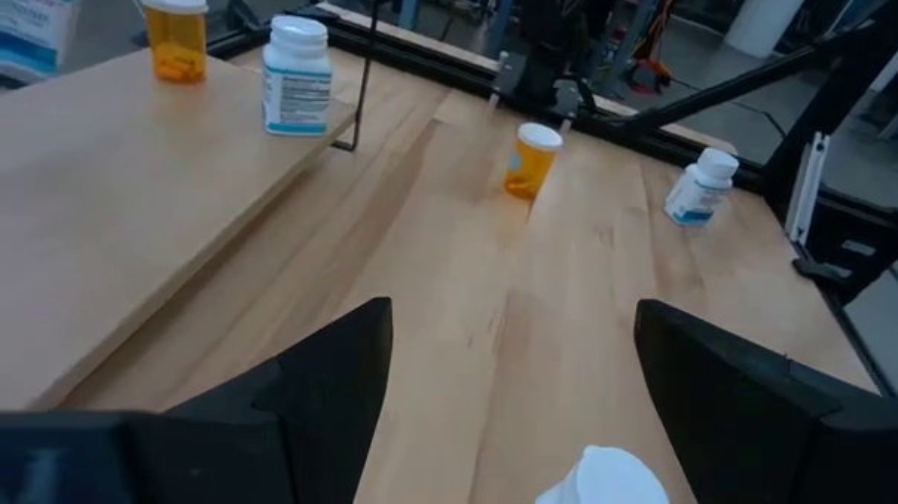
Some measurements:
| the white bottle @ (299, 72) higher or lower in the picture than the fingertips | higher |
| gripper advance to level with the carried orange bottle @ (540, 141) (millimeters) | 385 |
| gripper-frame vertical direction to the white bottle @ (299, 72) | up |
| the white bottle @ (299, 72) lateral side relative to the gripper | left |
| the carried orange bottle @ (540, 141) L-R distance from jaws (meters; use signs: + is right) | 0.049 |
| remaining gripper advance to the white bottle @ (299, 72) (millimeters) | 284 |
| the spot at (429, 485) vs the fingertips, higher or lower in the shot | lower |
